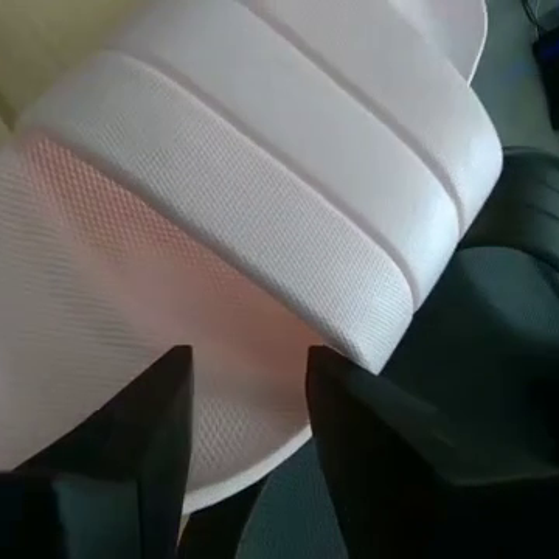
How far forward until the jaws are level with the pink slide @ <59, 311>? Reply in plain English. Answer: Depth-wise, along the approach, the pink slide @ <59, 311> lies in front of the fingers by 0.009 m.
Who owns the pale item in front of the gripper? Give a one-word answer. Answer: Unknown
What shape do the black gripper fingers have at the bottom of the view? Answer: They are angular and taper towards narrow, blunt tips.
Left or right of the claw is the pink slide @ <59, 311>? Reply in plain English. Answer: The pink slide @ <59, 311> lies to the gripper's left.
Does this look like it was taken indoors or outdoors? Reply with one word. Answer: Indoors
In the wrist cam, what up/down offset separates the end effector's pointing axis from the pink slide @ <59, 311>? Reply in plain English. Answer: In the gripper's frame, the pink slide @ <59, 311> sits relative to its pointing line, up or down, at 0.009 m up.
